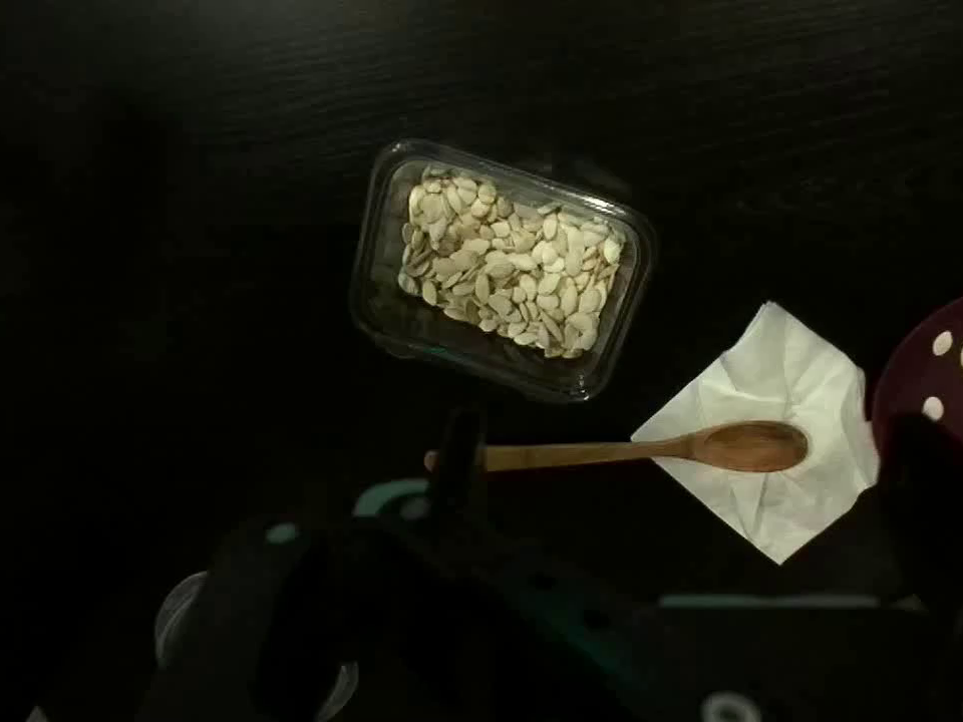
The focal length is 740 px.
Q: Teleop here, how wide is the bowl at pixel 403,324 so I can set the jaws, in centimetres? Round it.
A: 19 centimetres.
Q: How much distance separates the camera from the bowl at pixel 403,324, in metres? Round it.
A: 0.52 metres.
